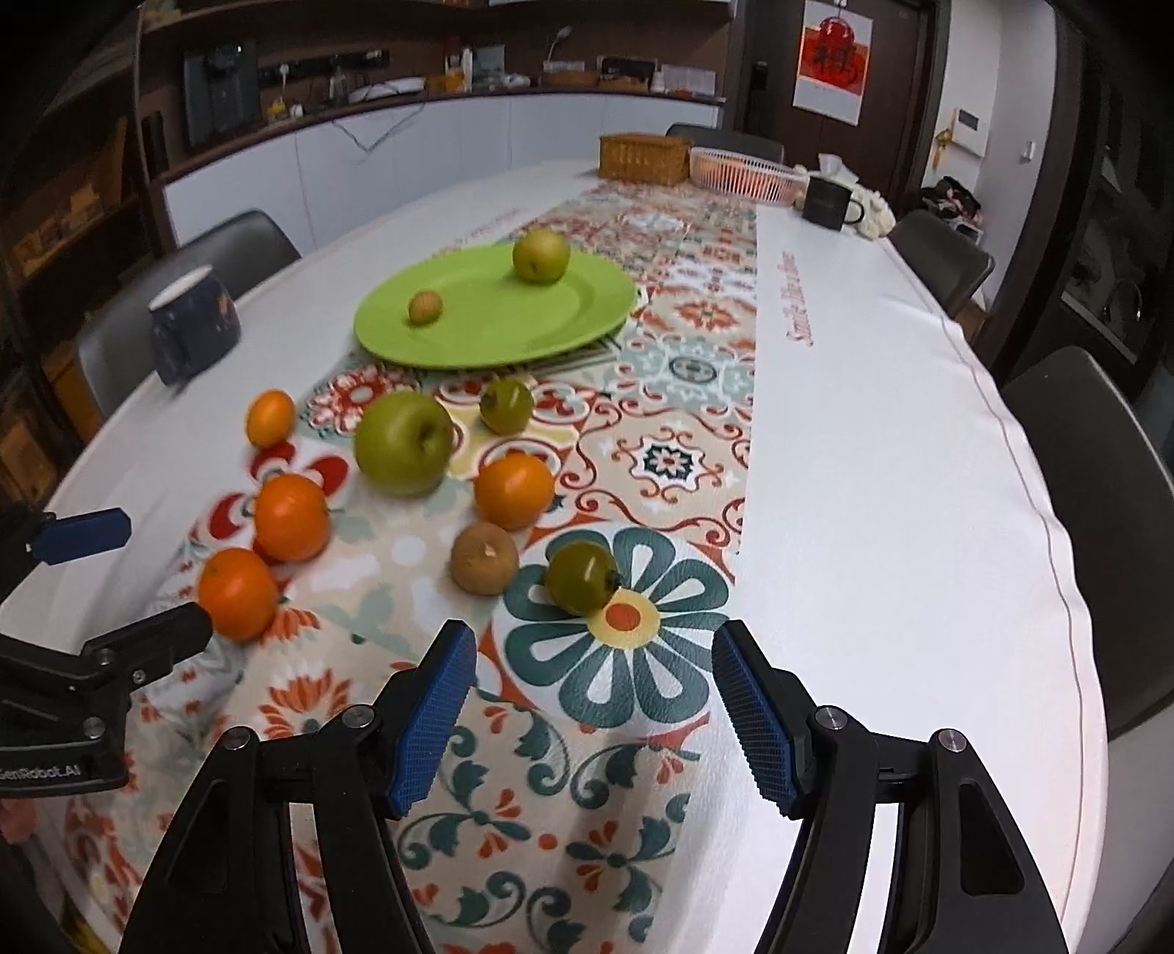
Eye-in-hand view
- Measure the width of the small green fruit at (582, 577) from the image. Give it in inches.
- 1.1 in
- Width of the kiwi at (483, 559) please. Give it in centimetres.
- 2.6 cm
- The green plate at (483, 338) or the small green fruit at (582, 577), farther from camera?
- the green plate
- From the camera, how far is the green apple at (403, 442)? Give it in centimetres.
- 18.2 cm
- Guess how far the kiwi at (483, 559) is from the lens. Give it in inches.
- 6.5 in
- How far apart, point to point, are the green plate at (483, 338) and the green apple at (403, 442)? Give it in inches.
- 5.7 in
